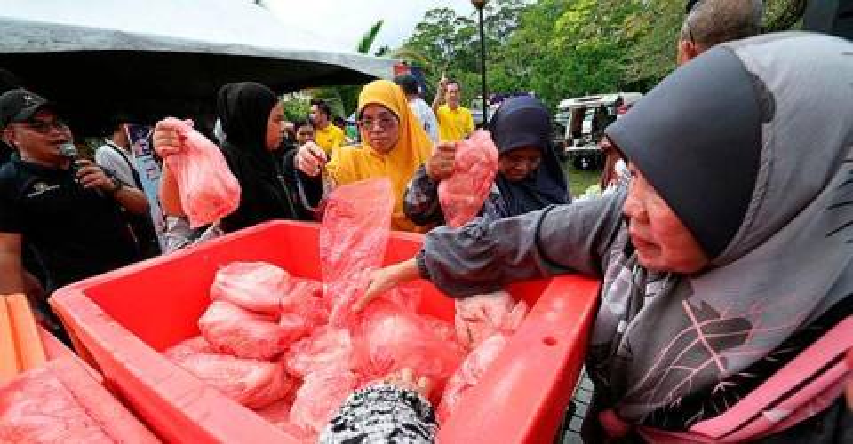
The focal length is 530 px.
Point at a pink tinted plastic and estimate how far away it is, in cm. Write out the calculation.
Location: (354, 242)
Edge pixels: (333, 324), (368, 180)
Size in pixels = √((368 − 333)² + (324 − 180)²) = 148 px
True size ≈ 42.4 cm
Distance = focal length × true size ÷ size in pixels = 530 × 42.4 ÷ 148 = 151.8 cm
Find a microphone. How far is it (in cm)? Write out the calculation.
Location: (73, 166)
Edge pixels: (63, 144), (98, 196)
Size in pixels = √((98 − 63)² + (196 − 144)²) = 63 px
True size ≈ 23.3 cm
Distance = focal length × true size ÷ size in pixels = 530 × 23.3 ÷ 63 = 196.0 cm
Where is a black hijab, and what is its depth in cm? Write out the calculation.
Location: (701, 144)
Edge pixels: (697, 59), (709, 256)
Size in pixels = √((709 − 697)² + (256 − 59)²) = 197 px
True size ≈ 30.4 cm
Distance = focal length × true size ÷ size in pixels = 530 × 30.4 ÷ 197 = 81.8 cm
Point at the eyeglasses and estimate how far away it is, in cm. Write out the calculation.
Location: (45, 125)
Edge pixels: (23, 123), (66, 126)
Size in pixels = √((66 − 23)² + (126 − 123)²) = 43 px
True size ≈ 15.7 cm
Distance = focal length × true size ÷ size in pixels = 530 × 15.7 ÷ 43 = 193.5 cm
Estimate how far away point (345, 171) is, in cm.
210.7
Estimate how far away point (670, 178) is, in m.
0.824
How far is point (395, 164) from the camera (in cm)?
211.8
